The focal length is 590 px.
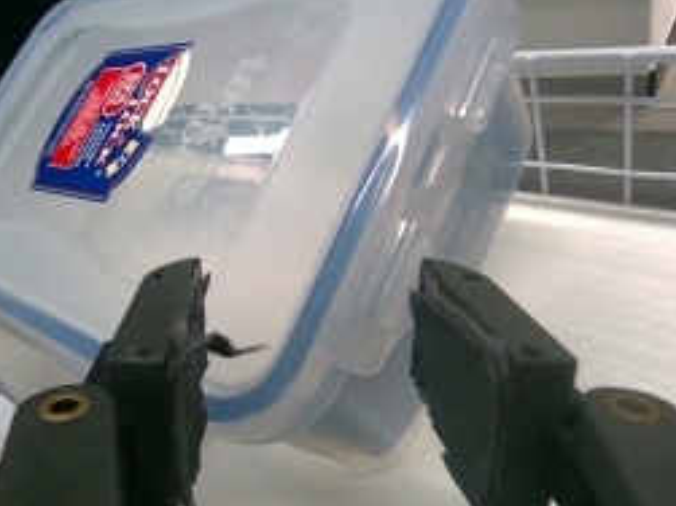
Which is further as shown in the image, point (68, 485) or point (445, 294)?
point (445, 294)

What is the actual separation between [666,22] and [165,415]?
1848 millimetres

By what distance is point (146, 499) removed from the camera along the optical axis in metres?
0.07

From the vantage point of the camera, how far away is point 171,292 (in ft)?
0.30

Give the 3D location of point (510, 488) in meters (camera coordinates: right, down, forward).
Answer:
(0.022, 0.030, 0.077)

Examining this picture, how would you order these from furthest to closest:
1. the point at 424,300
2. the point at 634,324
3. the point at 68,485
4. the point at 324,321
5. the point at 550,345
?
the point at 634,324 > the point at 324,321 > the point at 424,300 > the point at 550,345 > the point at 68,485

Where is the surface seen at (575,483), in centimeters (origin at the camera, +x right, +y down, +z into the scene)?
(2.7, 2.6, 7.0)

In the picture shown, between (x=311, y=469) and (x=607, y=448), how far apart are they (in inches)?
4.13

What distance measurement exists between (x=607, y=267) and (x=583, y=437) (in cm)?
12.5

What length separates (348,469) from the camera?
0.15m

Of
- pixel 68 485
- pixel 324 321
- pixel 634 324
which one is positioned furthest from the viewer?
pixel 634 324

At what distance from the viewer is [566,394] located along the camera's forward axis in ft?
0.24

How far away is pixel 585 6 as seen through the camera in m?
1.50

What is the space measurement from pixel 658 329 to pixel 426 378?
9.7cm

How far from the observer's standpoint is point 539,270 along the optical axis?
0.622ft

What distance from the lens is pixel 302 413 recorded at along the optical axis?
0.12m

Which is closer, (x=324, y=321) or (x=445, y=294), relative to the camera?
(x=445, y=294)

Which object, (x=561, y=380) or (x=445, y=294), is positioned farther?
(x=445, y=294)

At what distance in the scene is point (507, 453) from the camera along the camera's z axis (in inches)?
2.96

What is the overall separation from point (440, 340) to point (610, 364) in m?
0.09

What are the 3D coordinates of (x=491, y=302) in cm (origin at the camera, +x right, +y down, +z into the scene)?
(2.1, 0.7, 8.7)

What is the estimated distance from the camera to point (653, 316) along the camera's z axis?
0.17m
